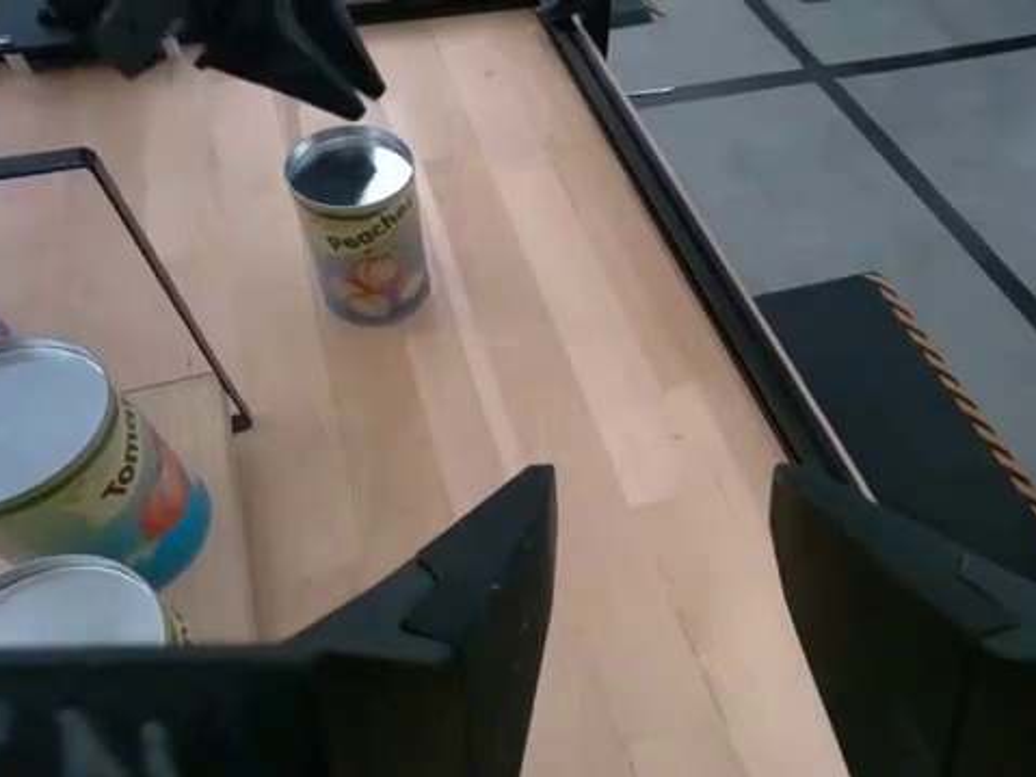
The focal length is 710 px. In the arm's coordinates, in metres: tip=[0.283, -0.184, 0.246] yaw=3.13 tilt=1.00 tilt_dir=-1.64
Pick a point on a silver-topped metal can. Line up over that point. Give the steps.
Silver-topped metal can: at (70, 598)
Where the gripper would land: (571, 770)
Error right in the picture ≈ -0.156 m
Error up in the picture ≈ 0.021 m
Picture right, in the arm's axes = (cos(yaw), sin(yaw)) = (cos(3.13), sin(3.13)) = (-1.000, 0.012)
Picture up, in the arm's axes = (-sin(yaw), cos(yaw)) = (-0.012, -1.000)
Move = error right · picture right + error up · picture up = -0.156 · (-1.000, 0.012) + 0.021 · (-0.012, -1.000) = (0.156, -0.023) m
Target = tip + move = (0.283, -0.184) + (0.156, -0.023) = (0.439, -0.207) m
Distance to move = √(0.156² + (-0.023)²) = 0.158 m
Lined up already (within 0.02 m)? 0.158 ≥ 0.02, so no
